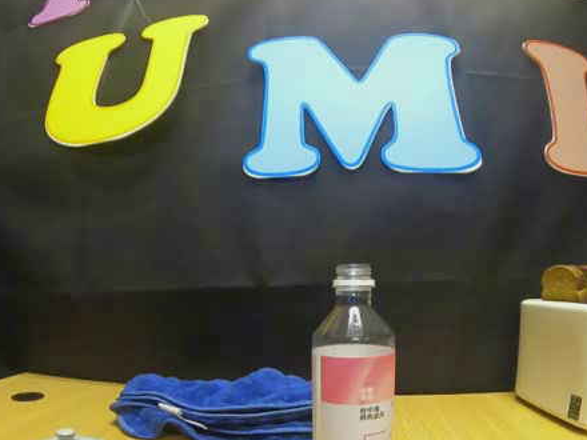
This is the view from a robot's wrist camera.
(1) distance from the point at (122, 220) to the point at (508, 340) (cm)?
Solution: 64.7 centimeters
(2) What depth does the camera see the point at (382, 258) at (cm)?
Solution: 60.5 centimeters
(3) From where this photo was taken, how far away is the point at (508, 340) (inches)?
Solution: 22.3 inches
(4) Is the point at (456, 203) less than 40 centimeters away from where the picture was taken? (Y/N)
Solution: N
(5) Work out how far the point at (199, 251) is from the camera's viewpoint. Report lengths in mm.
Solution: 641 millimeters
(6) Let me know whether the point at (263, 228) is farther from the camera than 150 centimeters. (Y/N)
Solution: N
